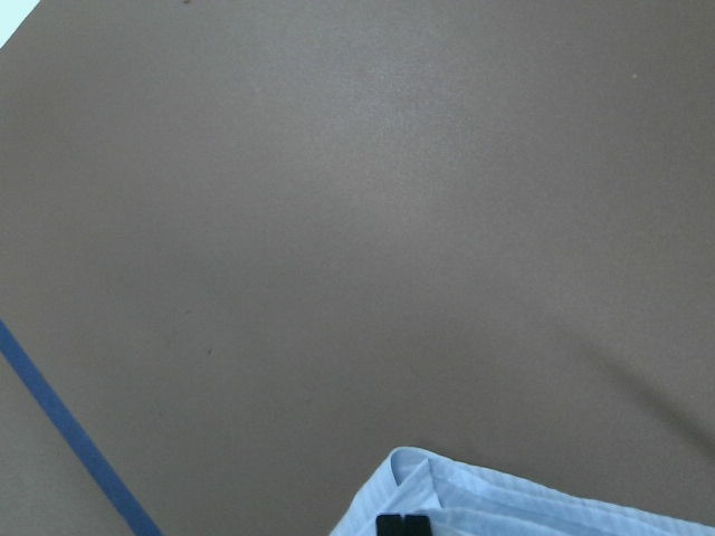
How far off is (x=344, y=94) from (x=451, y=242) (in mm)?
84

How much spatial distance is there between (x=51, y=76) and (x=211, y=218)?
0.132 meters

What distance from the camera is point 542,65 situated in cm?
21.0

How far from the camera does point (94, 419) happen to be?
0.236 meters

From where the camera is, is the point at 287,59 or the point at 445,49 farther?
the point at 287,59

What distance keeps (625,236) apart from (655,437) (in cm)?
7.2

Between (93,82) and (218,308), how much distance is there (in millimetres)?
143

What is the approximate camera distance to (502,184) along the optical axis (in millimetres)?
208

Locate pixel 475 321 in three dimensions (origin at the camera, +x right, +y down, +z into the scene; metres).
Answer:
(0.046, 0.021, 0.203)

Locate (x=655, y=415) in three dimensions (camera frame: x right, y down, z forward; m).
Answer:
(0.104, 0.053, 0.182)

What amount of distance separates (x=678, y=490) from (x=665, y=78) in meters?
0.149

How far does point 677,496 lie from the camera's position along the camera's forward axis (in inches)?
6.91

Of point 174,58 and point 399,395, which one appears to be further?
point 174,58

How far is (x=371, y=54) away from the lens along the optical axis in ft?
0.764

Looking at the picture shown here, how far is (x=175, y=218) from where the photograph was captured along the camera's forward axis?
238 mm

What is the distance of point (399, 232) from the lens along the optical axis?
8.51 inches

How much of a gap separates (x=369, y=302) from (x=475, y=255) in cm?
4.7

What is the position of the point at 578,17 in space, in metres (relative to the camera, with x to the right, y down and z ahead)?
(0.088, -0.100, 0.207)

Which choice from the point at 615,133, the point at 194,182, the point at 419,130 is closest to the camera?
the point at 615,133

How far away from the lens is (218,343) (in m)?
0.228

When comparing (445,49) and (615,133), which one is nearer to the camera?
(615,133)

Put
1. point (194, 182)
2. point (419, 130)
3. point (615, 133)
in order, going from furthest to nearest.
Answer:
point (194, 182)
point (419, 130)
point (615, 133)

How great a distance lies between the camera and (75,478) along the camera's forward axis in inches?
9.22
